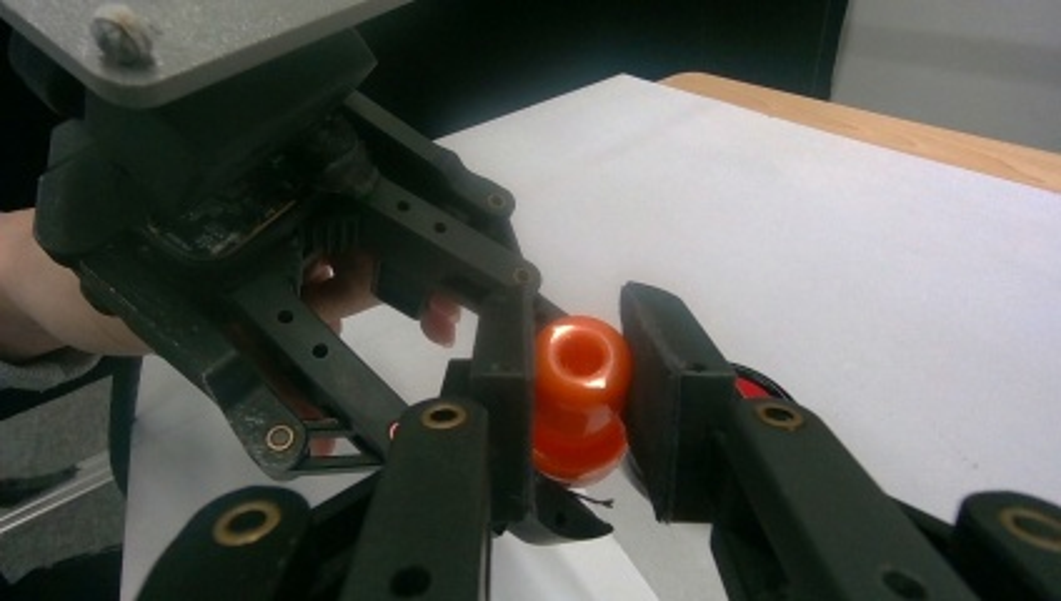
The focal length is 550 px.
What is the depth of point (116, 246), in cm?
10.3
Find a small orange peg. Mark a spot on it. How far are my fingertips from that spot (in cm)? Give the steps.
Where the fingertips would meet: at (572, 331), depth ≈ 11.2 cm
Small orange peg: at (579, 346), depth ≈ 9.5 cm
Forward = object depth − fingertip depth = 9.5 − 11.2 = -1.7 cm
Right of the fingertips ≈ 0.0 cm
Down from the fingertips ≈ 0.2 cm
Total distance = √(forward² + right² + down²) = √((-1.7)² + 0.0² + 0.2²) = 1.7 cm
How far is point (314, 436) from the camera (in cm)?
10.6
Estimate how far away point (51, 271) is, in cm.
13.9
